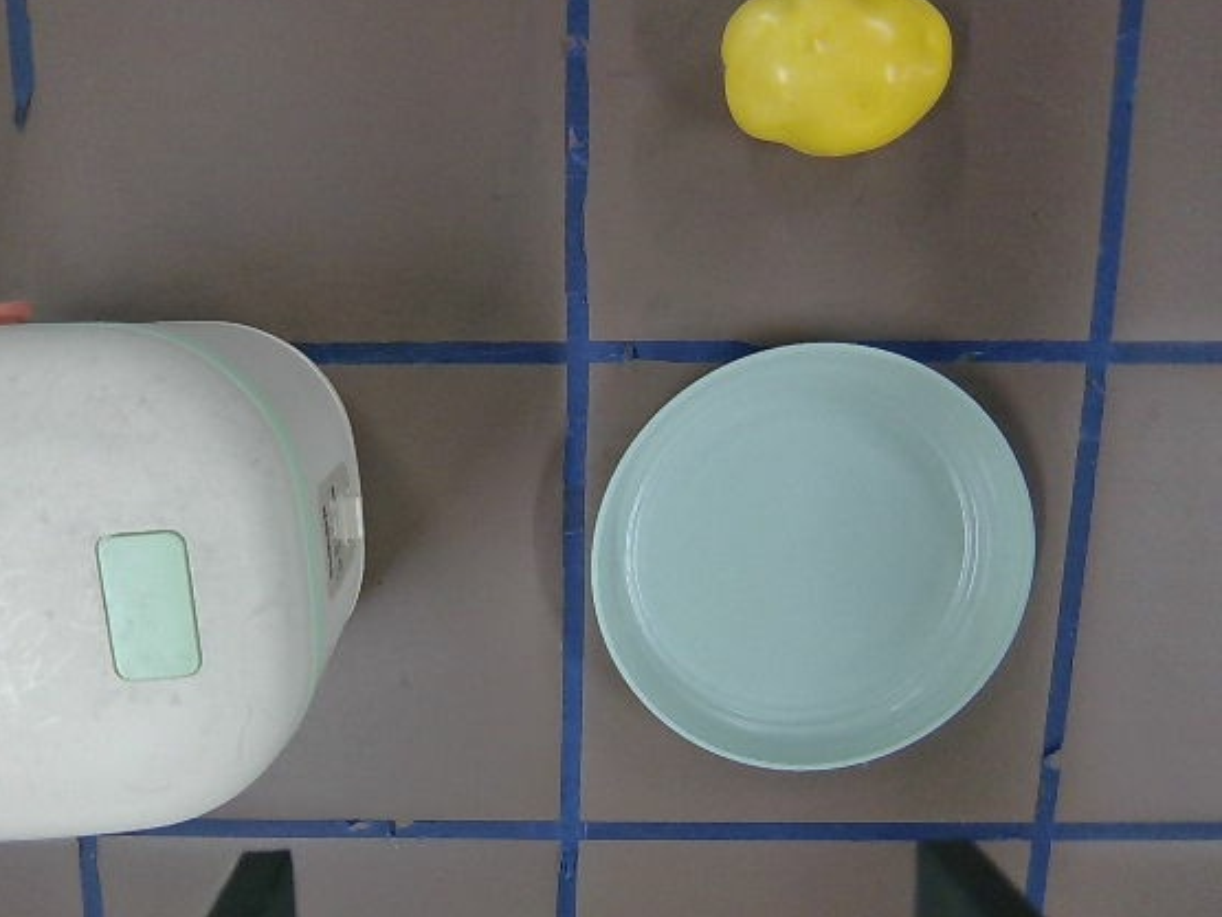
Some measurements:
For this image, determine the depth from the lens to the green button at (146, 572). It's roughly 30.1 cm from the lens.
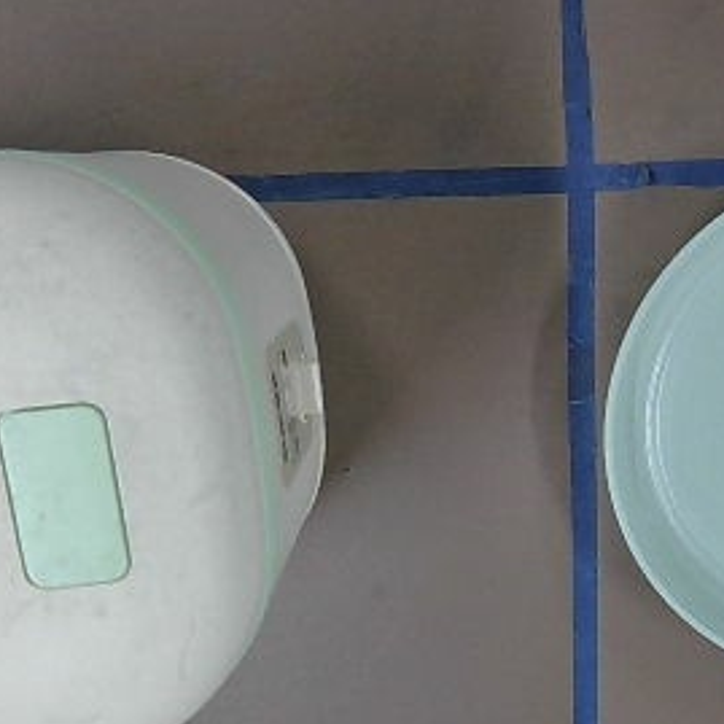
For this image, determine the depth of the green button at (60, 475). It's roughly 30.0 cm from the lens.
